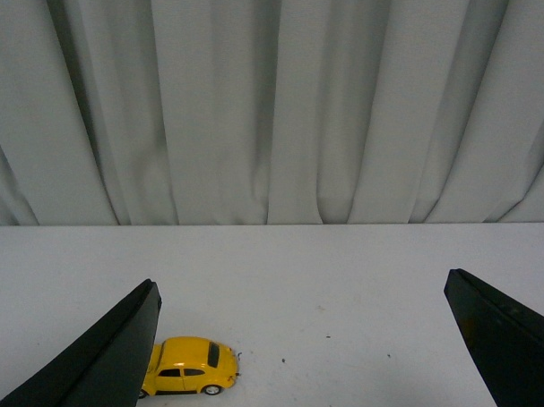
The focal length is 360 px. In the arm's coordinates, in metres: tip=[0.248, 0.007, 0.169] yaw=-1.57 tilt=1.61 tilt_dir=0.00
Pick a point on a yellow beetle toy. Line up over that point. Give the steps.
Yellow beetle toy: at (188, 367)
Spot straight below the gripper: below the image
Error right in the image ≈ -0.073 m
Error up in the image ≈ 0.129 m
Image right, in the arm's axes = (cos(yaw), sin(yaw)) = (cos(-1.57), sin(-1.57)) = (0.001, -1.000)
Image up, in the arm's axes = (-sin(yaw), cos(yaw)) = (1.000, 0.001)
Move = error right × image right + error up × image up = -0.073 × (0.001, -1.000) + 0.129 × (1.000, 0.001) = (0.129, 0.073) m
Goal = tip + move = (0.248, 0.007) + (0.129, 0.073) = (0.377, 0.080) m
Distance to move = √(0.129² + 0.073²) = 0.148 m
Lined up already (within 0.02 m)? 0.148 ≥ 0.02, so no
